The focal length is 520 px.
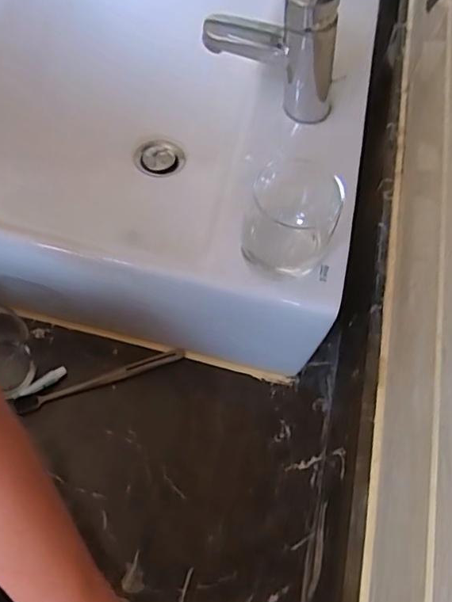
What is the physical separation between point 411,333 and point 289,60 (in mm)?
276

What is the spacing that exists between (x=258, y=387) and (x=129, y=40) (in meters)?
0.555

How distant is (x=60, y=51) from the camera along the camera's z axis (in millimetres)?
901

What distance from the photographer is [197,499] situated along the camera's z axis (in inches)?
18.76

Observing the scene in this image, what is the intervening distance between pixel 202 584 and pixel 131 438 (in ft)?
0.500

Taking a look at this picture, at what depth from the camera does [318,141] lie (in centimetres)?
59.4

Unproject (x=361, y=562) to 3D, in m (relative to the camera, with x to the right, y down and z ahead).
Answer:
(0.102, 0.198, 0.378)

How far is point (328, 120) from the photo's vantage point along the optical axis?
0.579m

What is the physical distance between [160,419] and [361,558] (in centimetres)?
22.8

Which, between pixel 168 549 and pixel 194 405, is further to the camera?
pixel 194 405

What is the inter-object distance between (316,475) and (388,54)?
62.2 cm

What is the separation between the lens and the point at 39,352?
536 millimetres

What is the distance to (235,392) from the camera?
0.543m

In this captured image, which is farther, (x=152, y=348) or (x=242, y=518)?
(x=152, y=348)

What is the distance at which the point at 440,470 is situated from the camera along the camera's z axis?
0.327m

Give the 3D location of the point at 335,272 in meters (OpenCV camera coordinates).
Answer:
(0.093, -0.021, 0.473)

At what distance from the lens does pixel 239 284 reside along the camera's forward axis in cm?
45.0

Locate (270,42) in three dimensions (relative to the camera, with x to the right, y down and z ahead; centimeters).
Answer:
(3.8, -23.3, 52.9)

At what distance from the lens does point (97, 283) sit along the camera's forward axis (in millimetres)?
483

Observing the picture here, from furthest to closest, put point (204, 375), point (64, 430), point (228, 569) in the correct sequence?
point (204, 375), point (64, 430), point (228, 569)

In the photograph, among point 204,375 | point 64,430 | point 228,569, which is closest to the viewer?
point 228,569

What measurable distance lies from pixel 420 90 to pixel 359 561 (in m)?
0.603
